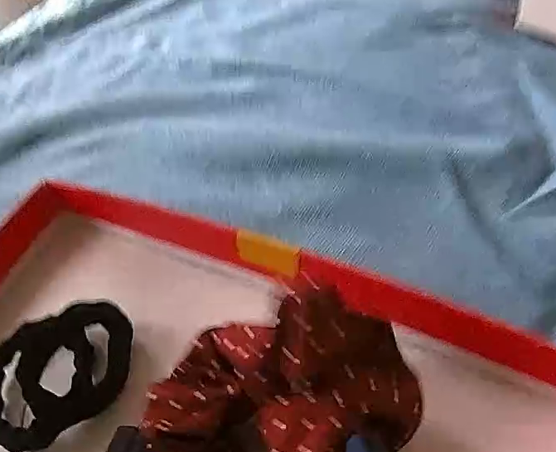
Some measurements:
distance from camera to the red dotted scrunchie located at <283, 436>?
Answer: Maybe 127 millimetres.
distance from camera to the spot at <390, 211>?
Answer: Maybe 220 millimetres.
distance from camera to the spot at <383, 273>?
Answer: Maybe 200 millimetres.
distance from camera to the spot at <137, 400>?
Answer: Maybe 174 millimetres.
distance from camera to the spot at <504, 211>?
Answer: Maybe 212 millimetres.
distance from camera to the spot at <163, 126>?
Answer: Maybe 292 millimetres.
